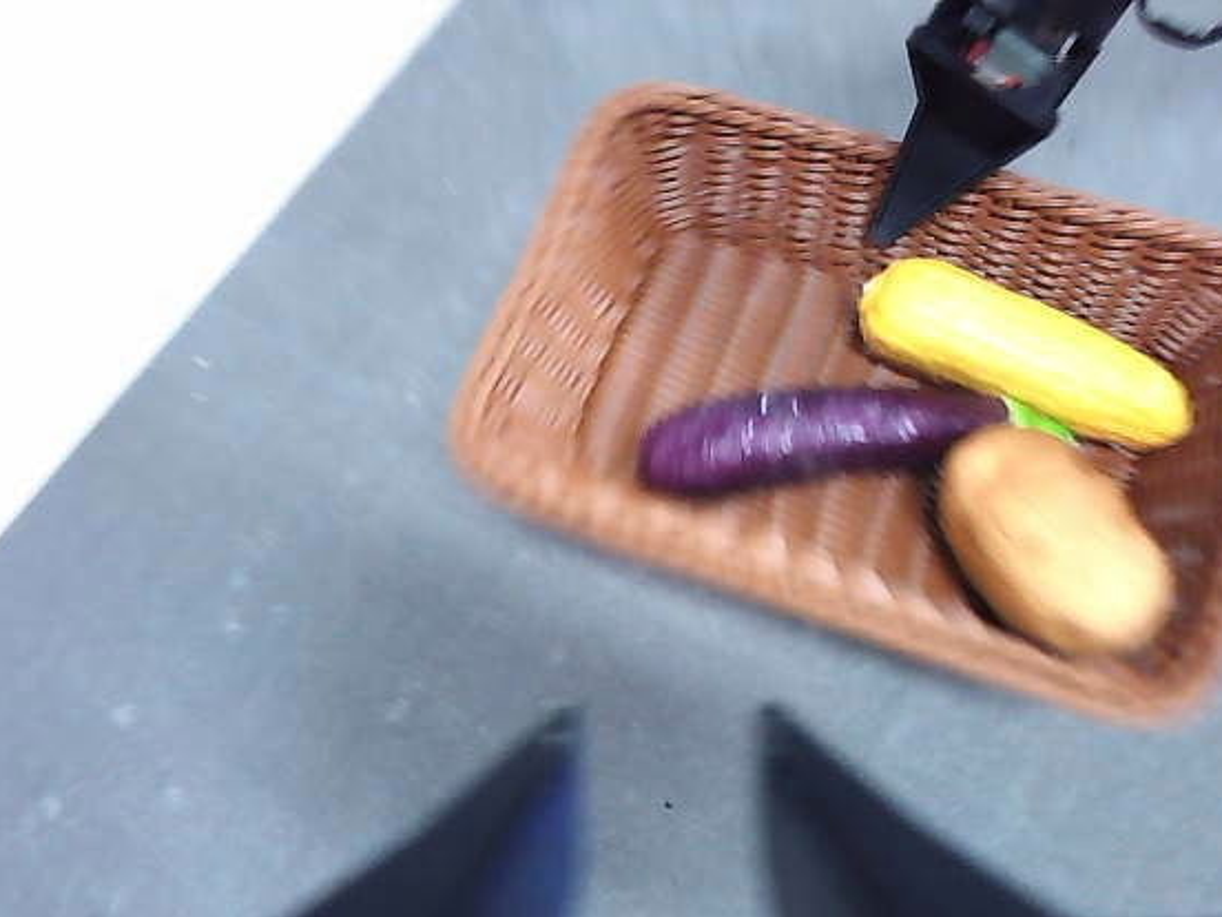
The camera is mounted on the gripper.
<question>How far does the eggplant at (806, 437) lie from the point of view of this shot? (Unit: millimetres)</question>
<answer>about 436 mm</answer>
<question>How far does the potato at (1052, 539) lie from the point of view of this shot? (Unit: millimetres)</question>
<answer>about 399 mm</answer>
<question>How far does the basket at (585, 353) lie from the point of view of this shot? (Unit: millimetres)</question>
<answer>about 496 mm</answer>
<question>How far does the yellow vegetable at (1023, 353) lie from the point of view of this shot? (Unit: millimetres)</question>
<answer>about 445 mm</answer>
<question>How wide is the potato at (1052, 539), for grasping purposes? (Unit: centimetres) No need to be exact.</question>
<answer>about 7 cm</answer>
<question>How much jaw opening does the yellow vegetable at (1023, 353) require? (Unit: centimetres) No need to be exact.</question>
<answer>about 5 cm</answer>
